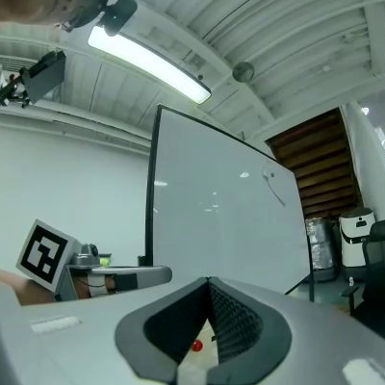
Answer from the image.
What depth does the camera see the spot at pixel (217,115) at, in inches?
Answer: 76.1 in
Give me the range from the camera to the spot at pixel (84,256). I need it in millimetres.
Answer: 147 mm
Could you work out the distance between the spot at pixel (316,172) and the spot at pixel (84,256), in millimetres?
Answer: 3029 mm
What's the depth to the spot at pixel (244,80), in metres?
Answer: 1.089 m
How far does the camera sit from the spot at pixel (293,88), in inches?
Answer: 53.3 in
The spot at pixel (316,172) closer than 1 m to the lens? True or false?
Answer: False
